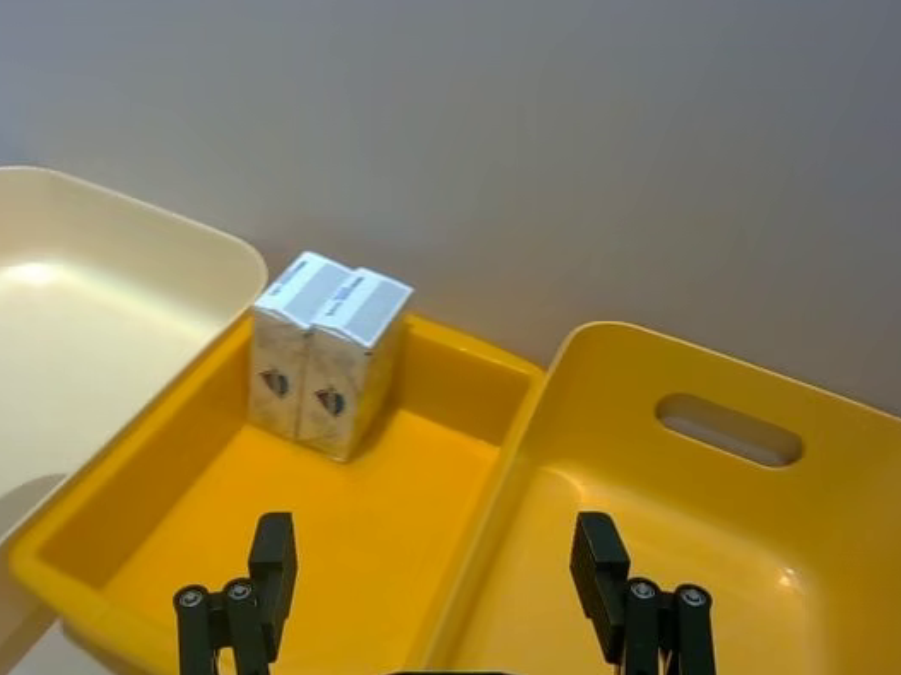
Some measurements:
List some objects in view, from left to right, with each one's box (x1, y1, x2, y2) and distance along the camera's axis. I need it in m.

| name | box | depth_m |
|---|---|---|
| small white box | [248, 251, 352, 439] | 0.357 |
| small white box | [297, 268, 412, 460] | 0.348 |

